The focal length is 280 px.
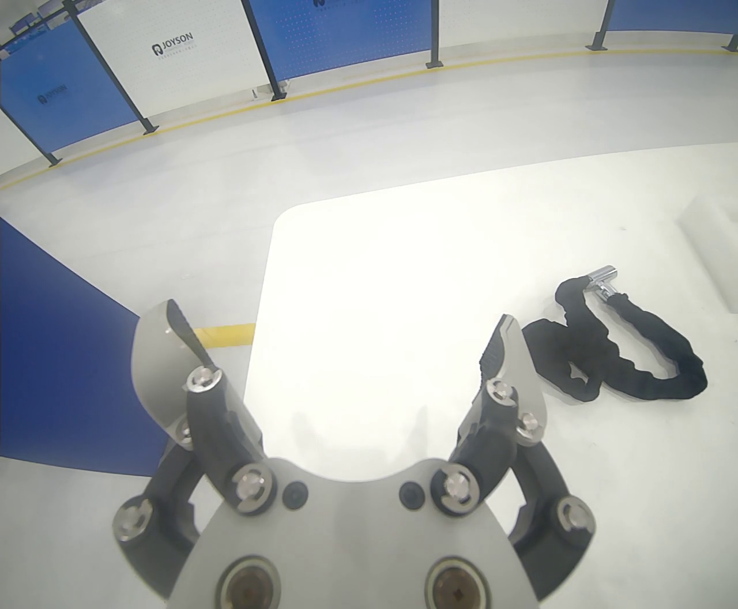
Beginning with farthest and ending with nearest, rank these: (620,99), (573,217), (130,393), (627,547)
1. (620,99)
2. (130,393)
3. (573,217)
4. (627,547)

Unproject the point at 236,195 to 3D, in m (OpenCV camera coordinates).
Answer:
(-0.755, -0.682, 1.690)

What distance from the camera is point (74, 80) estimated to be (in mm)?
2206

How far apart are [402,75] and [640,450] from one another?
301.6cm

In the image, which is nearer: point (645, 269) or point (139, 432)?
point (645, 269)

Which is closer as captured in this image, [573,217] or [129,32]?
[573,217]

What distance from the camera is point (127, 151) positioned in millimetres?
2488

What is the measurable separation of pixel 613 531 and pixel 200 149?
2.879 metres

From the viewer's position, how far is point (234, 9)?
1960 millimetres

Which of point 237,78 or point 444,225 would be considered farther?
point 237,78

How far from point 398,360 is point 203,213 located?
1.762 m

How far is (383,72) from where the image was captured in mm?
2382

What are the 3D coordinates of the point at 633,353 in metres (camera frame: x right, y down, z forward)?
(0.291, 0.052, 0.273)

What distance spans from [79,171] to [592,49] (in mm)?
4883

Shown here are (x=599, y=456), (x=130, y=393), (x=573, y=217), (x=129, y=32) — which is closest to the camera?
(x=599, y=456)

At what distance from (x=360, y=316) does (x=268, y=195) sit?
1.528 m

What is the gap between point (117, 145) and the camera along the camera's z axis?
2.655 meters

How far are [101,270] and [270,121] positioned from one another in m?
1.682

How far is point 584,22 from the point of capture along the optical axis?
1.974m

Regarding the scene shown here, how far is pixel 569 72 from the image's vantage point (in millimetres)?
1950

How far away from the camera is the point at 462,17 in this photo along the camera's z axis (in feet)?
6.678

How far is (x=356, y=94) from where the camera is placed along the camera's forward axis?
2.254 m

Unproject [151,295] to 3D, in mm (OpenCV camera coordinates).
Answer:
(-1032, -48, 1344)
